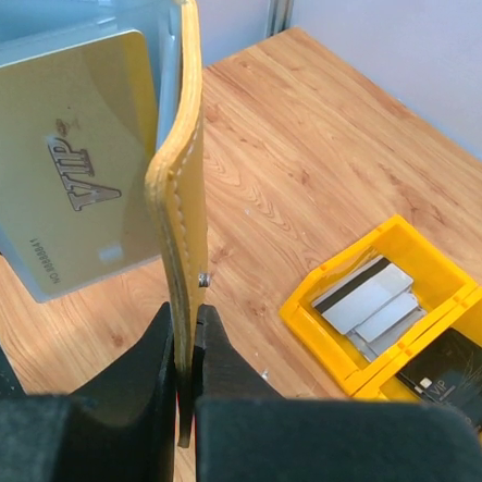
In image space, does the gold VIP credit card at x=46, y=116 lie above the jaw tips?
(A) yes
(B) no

A

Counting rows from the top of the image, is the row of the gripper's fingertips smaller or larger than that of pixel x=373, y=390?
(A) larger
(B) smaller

B

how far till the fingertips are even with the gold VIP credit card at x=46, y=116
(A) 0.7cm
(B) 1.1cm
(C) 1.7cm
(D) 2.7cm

D

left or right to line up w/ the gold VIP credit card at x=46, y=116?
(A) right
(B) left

B

